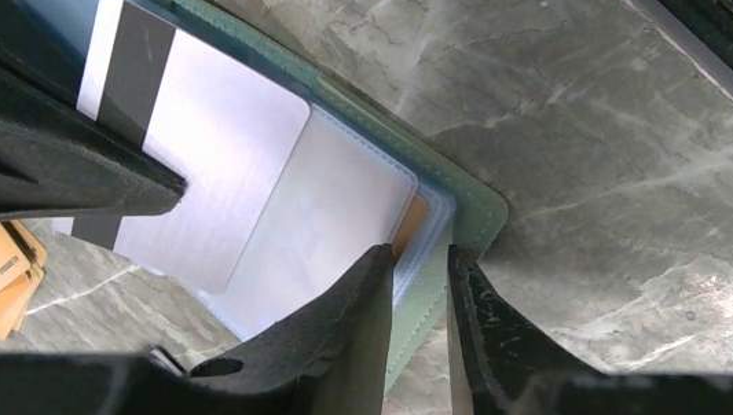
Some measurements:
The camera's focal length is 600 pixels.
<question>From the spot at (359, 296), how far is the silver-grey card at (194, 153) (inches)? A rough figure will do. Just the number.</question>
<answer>3</answer>
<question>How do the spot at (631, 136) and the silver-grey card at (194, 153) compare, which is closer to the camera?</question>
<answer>spot at (631, 136)</answer>
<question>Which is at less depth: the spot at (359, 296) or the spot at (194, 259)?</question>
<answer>spot at (359, 296)</answer>
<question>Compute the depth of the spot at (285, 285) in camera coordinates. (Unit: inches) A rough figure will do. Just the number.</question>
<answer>7</answer>
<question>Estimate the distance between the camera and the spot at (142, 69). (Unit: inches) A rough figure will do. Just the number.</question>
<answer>6</answer>
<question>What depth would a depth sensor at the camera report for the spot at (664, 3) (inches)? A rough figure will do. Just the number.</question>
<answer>4</answer>
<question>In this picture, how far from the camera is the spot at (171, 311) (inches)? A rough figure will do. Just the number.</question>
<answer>10</answer>
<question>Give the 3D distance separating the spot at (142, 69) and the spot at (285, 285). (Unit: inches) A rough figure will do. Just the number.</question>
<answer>3</answer>
